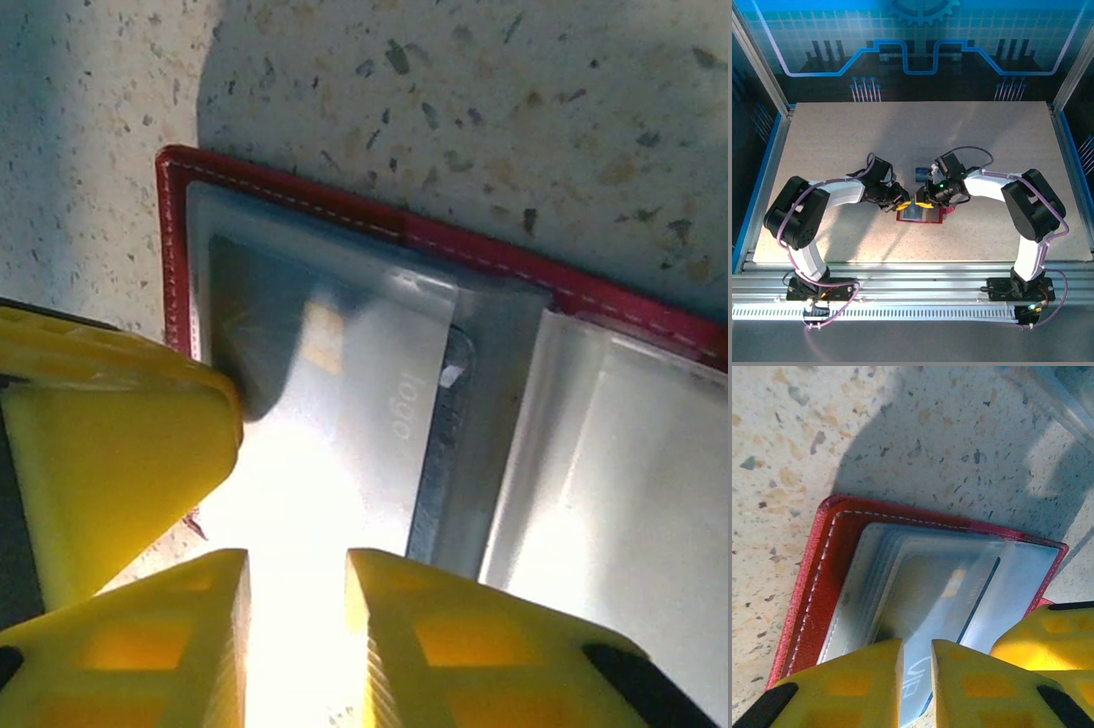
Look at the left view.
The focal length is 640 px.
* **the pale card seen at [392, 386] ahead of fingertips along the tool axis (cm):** 1.5
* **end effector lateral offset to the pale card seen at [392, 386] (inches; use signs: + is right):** 0.6
